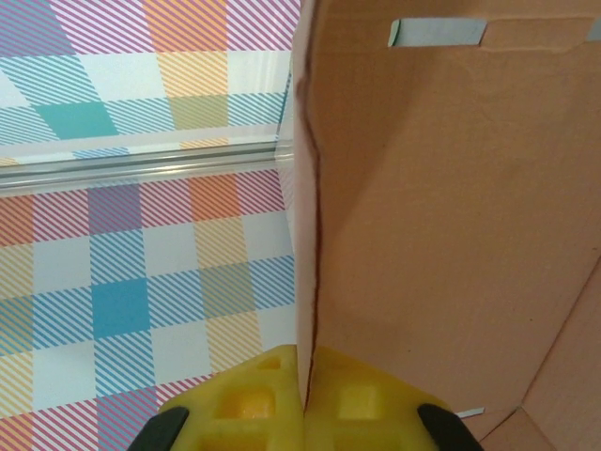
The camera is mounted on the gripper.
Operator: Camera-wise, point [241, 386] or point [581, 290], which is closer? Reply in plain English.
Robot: Measured from the camera, the closer of point [241, 386] and point [581, 290] is point [241, 386].
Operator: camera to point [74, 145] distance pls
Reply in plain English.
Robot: From the lens, point [74, 145] is about 602 millimeters away.
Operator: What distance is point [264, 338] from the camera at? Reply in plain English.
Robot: Looking through the camera, point [264, 338] is about 630 millimeters away.
